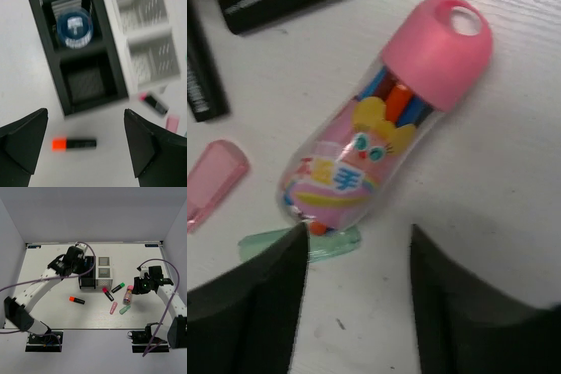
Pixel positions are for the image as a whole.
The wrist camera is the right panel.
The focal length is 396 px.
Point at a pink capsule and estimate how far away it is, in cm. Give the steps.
Position in the image: (205, 186)
Edge pixels: (187, 176), (222, 201)
Size in the image = √((222 − 187)² + (201 − 176)²) = 43 px
Real size ≈ 2.7 cm
Distance = focal length × real size / size in the image = 396 × 2.7 / 43 = 24.9 cm
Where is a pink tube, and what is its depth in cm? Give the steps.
Position in the image: (374, 143)
Edge pixels: (357, 91), (418, 141)
Size in the image = √((418 − 357)² + (141 − 91)²) = 79 px
Real size ≈ 3.7 cm
Distance = focal length × real size / size in the image = 396 × 3.7 / 79 = 18.5 cm
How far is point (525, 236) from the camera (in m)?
0.220
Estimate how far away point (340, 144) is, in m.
0.186
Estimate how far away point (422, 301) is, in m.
0.114
